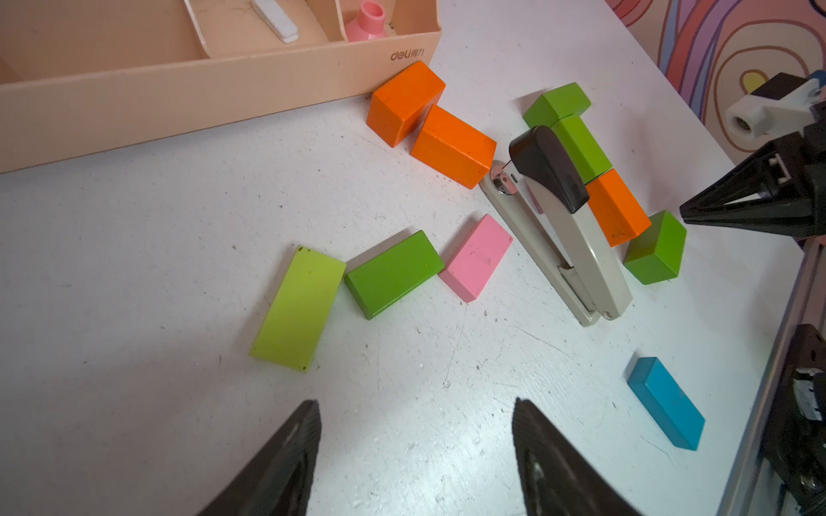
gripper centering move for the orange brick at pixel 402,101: Left: 0.8 cm; up: 8.6 cm.
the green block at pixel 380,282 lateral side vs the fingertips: Left.
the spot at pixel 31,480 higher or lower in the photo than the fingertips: Lower.
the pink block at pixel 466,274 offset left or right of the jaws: Right: 3.5 cm.
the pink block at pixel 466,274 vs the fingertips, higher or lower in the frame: Higher.
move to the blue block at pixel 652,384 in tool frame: Right: 18.2 cm; down: 9.6 cm; forward: 9.3 cm.
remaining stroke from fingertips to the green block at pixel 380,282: 8.7 cm.
